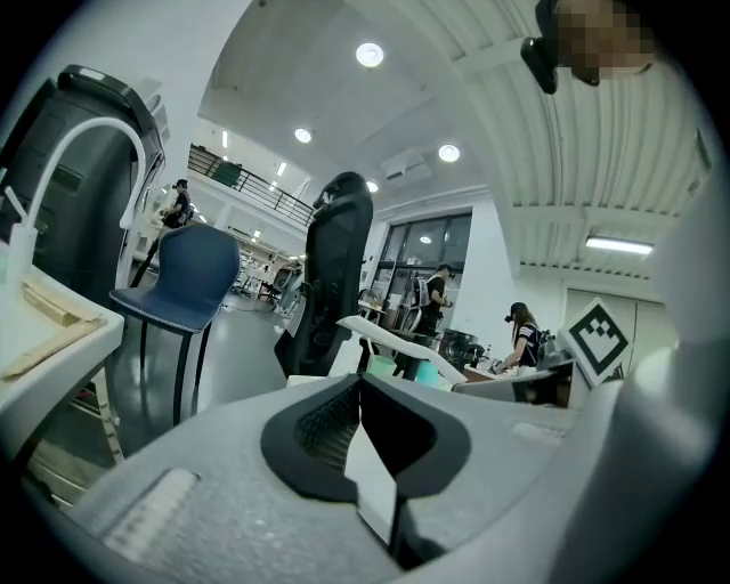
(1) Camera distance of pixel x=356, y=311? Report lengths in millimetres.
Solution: 532 mm
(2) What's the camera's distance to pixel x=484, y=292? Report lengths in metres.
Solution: 3.269 m
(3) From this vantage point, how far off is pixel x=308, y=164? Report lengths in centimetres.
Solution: 464.6 cm
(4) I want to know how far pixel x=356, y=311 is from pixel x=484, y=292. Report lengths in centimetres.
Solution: 382.2 cm
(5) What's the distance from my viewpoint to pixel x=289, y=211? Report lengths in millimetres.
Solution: 4893 mm
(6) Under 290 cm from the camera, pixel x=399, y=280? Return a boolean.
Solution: false
